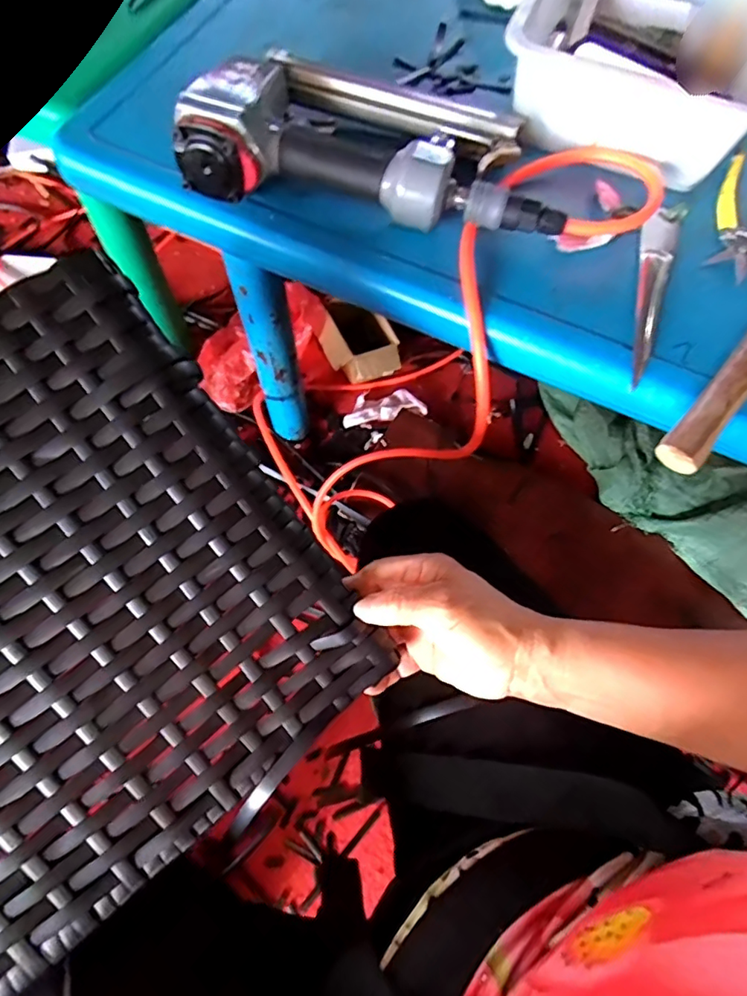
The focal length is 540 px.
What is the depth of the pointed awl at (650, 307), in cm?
40.7
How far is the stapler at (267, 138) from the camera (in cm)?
41.7
